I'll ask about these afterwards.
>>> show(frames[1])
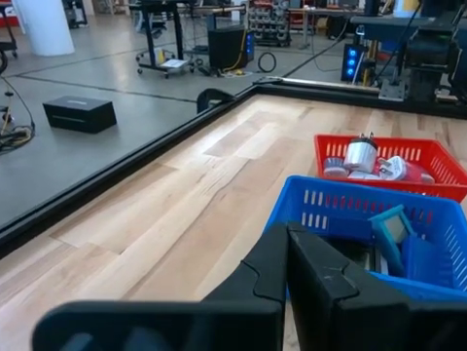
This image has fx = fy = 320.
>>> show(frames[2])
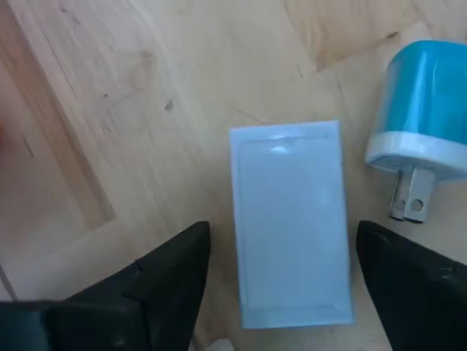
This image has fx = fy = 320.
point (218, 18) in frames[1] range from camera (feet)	15.9
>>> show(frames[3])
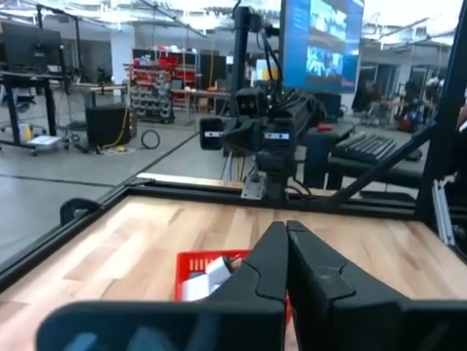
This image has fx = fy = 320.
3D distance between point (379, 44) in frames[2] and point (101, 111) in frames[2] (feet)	0.3
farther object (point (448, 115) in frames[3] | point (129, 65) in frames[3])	point (129, 65) in frames[3]
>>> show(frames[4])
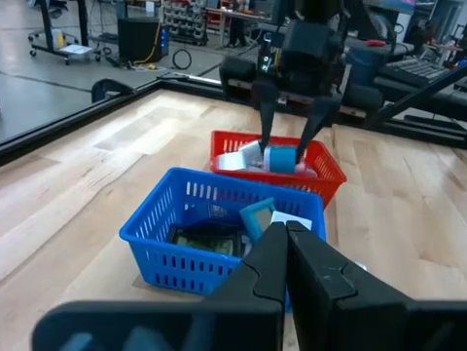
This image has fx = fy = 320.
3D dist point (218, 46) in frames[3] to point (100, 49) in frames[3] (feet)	5.6
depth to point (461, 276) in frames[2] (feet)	0.2
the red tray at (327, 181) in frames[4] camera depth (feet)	1.1
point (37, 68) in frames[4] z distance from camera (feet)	11.8
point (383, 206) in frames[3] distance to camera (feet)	2.5
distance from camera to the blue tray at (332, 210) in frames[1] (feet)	1.0
